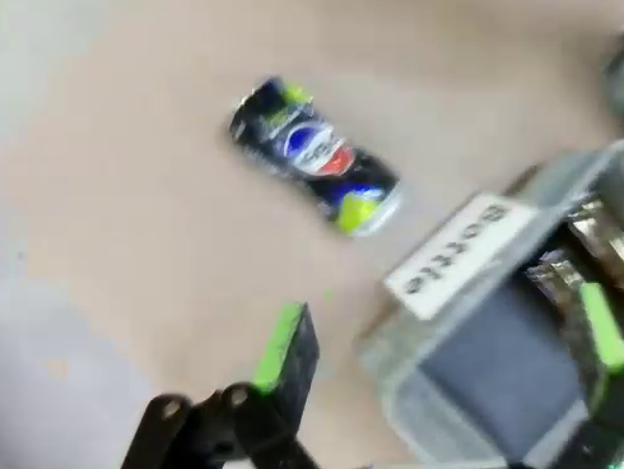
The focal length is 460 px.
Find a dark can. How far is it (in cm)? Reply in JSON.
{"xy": [316, 153], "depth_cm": 32.0}
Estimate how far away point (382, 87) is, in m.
0.380
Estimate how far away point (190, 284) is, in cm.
34.4
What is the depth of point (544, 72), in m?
0.403
